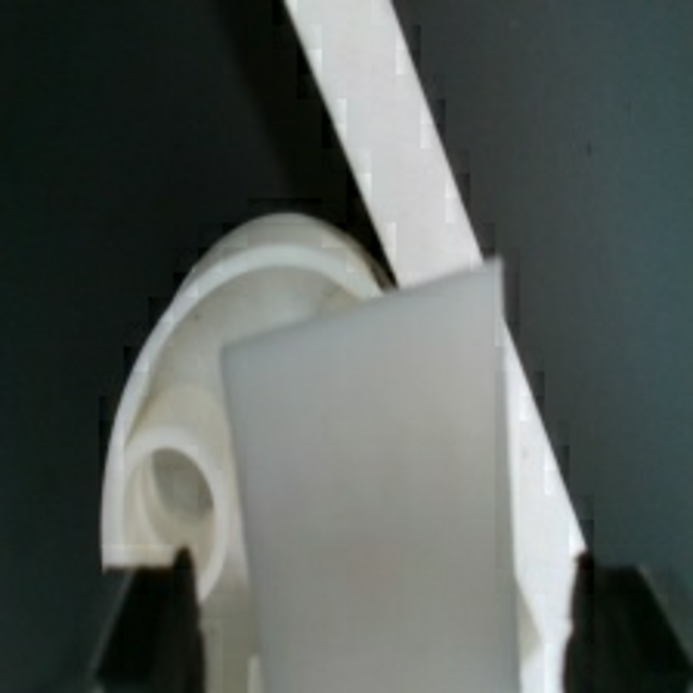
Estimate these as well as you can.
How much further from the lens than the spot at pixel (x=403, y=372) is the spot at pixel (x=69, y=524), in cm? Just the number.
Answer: 10.2
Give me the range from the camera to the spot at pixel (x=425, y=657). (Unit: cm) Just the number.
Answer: 7.0
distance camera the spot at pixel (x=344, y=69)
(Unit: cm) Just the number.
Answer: 11.9
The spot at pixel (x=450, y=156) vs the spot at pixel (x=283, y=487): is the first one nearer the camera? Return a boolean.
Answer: false
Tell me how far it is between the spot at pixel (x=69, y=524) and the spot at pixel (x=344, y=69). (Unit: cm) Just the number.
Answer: 12.7
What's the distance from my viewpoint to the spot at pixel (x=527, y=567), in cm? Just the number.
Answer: 14.9
